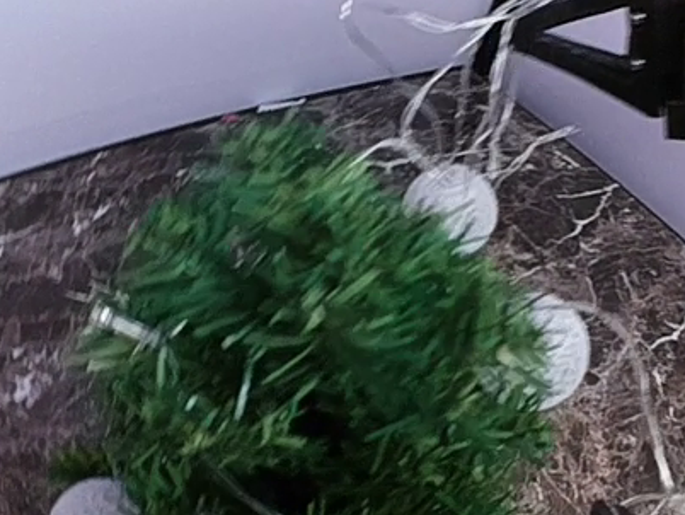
the spot at pixel (319, 283) observed depth (cm): 14
camera-to-spot at pixel (382, 398) distance (cm): 14
sensor-to-spot at pixel (297, 89) distance (cm): 74
the spot at pixel (232, 495) camera range (cm): 16
the spot at pixel (580, 208) depth (from camera) (cm): 65
distance camera to the spot at pixel (598, 60) (cm): 24
